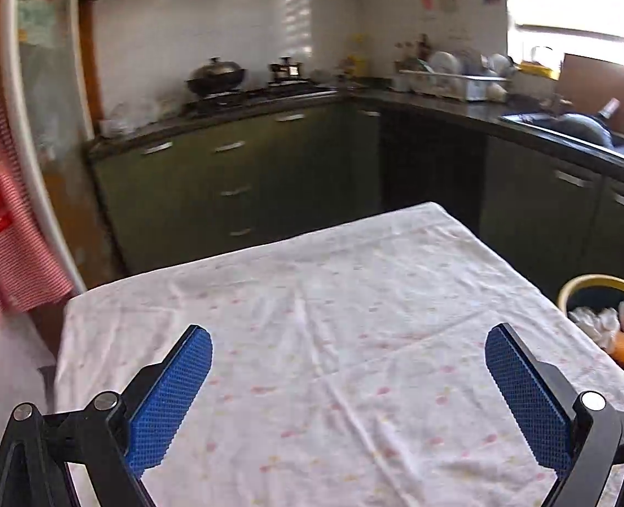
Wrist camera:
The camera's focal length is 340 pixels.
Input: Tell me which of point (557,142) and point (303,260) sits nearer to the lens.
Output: Looks like point (303,260).
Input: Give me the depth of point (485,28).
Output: The camera is 120.5cm from point (485,28).
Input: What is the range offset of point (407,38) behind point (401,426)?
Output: Estimated 135.9cm.
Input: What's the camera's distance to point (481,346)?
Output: It's about 31.4cm away.
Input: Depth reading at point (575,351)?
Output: That's 27.4cm.
